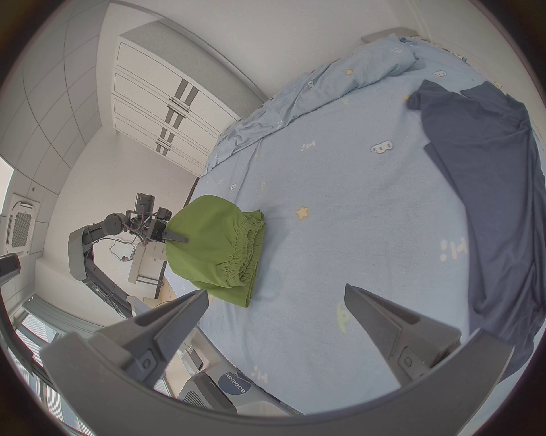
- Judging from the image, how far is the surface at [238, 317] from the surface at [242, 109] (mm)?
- 1577mm
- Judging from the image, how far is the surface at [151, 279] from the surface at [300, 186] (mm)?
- 3748mm
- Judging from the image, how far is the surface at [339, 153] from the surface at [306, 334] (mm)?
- 413mm
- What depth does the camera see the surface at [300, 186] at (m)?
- 0.387m
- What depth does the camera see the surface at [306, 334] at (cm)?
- 22.3cm
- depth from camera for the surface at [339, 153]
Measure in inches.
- 13.4in
